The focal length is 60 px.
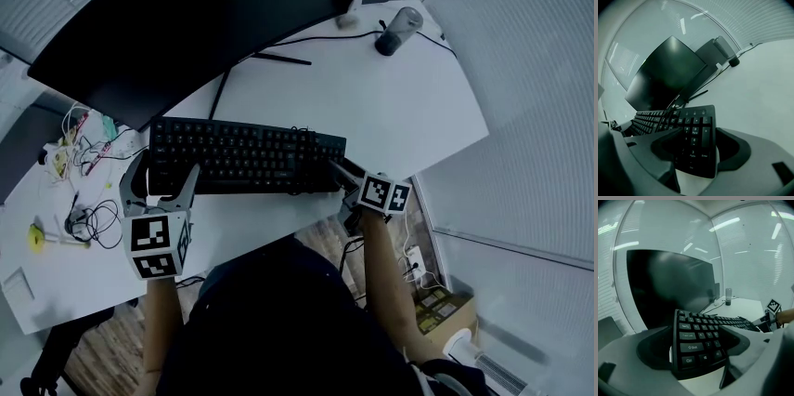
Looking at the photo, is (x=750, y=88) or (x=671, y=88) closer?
(x=750, y=88)

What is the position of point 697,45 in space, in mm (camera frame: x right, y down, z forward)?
(11, -483, 424)

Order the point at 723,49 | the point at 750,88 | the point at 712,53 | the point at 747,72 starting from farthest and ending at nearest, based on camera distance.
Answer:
the point at 712,53, the point at 723,49, the point at 747,72, the point at 750,88

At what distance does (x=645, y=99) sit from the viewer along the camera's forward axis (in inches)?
13.50

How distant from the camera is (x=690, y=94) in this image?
53.7cm

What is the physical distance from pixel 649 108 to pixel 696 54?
51.5cm

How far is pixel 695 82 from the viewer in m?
0.500

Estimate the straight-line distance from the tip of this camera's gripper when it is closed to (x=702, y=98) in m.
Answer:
0.259

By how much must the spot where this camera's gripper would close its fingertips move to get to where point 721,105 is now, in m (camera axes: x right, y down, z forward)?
(0.095, -0.028, 0.097)

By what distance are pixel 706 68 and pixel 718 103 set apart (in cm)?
37.3

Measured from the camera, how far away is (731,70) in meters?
0.297

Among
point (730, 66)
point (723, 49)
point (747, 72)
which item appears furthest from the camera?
point (730, 66)

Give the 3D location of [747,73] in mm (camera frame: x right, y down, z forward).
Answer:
(216, -105, 181)

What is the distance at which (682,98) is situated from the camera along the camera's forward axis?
0.505 m

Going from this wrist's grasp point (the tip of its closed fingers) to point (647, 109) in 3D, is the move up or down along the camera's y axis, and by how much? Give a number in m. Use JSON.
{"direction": "down", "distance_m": 0.031}

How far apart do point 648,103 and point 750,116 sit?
52.9cm

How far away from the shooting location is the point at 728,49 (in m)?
0.247

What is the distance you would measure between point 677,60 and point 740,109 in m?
0.426

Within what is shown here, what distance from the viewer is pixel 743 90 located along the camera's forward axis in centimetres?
16.0

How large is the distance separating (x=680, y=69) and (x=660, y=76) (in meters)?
0.140

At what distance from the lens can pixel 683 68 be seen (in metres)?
0.358

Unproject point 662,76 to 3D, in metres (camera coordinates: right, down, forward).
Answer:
(-0.223, -0.142, 0.341)

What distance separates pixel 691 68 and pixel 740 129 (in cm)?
40.4

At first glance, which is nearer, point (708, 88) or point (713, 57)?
point (708, 88)

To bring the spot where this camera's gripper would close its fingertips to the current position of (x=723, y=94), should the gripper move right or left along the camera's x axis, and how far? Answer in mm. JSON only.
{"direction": "right", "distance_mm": 119}

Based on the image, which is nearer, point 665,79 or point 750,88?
point 750,88

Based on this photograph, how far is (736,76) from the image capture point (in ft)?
0.764
